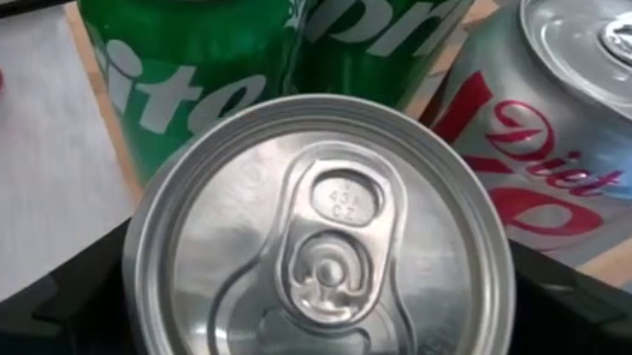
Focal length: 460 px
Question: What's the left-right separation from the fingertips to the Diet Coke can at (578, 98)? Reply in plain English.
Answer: The lateral offset of the Diet Coke can at (578, 98) from the gripper fingertips is 0.059 metres right.

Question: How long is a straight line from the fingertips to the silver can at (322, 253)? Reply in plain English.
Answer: Straight-line range from the fingertips to the silver can at (322, 253): 0.035 metres.

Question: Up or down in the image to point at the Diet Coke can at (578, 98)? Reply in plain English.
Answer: Per the wrist feed, pointing the jaws at the Diet Coke can at (578, 98) needs a move up.

